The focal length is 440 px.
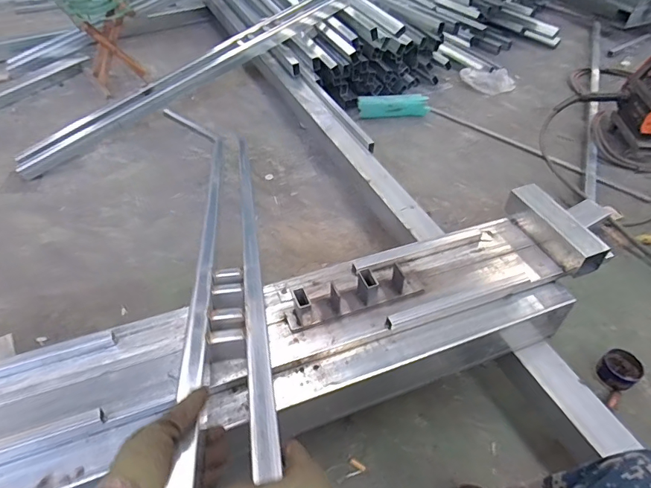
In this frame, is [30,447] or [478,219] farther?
[478,219]

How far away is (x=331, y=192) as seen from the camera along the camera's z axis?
1396 millimetres

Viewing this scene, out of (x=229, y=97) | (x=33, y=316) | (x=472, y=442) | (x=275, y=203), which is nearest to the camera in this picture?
(x=472, y=442)

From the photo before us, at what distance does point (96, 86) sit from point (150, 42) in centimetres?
35.4

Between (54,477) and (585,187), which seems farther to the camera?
(585,187)

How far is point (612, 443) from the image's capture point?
0.742 meters

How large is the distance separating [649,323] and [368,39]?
1.242 m

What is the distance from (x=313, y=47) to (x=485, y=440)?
55.15 inches

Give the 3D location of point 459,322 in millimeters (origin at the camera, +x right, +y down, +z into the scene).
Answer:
(233, 137, 766)

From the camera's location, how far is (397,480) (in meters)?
0.840

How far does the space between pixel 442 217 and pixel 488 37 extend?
111.4 cm

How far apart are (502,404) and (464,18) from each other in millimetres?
1651

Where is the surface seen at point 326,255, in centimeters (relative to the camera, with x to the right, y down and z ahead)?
(0.3, 3.2, 121.0)

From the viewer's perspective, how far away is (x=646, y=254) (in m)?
1.202

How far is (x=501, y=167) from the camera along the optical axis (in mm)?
1501

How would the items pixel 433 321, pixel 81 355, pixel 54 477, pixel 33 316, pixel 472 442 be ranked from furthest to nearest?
pixel 33 316 → pixel 472 442 → pixel 433 321 → pixel 81 355 → pixel 54 477

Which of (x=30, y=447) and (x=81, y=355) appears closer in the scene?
(x=30, y=447)

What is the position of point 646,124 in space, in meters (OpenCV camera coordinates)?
(1.016, -0.378, 1.390)

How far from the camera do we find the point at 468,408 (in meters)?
0.929

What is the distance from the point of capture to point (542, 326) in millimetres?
887

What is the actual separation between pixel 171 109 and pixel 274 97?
0.394 m

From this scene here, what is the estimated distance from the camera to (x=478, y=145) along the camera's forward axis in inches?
61.07

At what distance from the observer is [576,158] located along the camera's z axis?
148.2 centimetres
